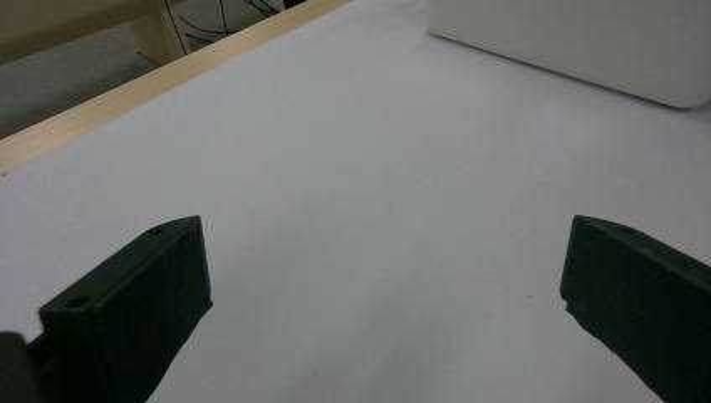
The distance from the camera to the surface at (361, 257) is 22 cm.
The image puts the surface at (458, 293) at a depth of 20 cm.
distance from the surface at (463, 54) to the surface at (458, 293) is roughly 28 cm
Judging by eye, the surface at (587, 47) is 31 cm from the camera.
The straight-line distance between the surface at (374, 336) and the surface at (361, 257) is 5 cm.
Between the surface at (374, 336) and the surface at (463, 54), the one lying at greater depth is the surface at (463, 54).
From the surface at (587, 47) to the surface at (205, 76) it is 36 cm.
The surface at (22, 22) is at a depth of 115 cm.
